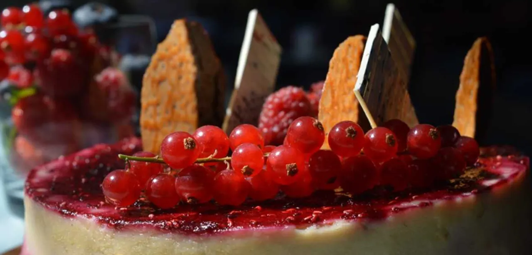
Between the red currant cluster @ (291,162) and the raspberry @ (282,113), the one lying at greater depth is the raspberry.
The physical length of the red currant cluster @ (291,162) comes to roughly ninety-four millimetres.
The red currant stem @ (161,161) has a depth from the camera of two hundred twenty-four millimetres.
